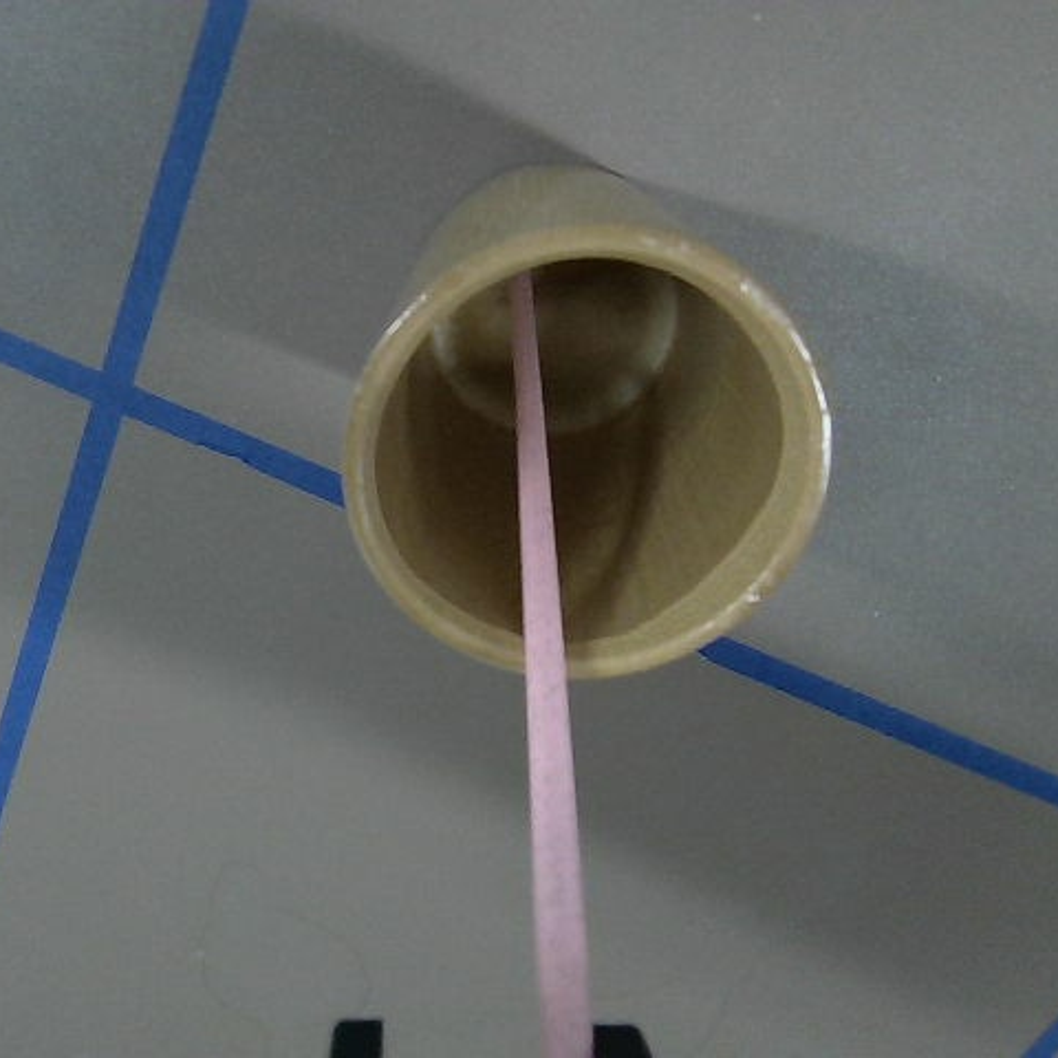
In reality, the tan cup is 7.9 cm wide.
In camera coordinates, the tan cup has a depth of 24.8 cm.
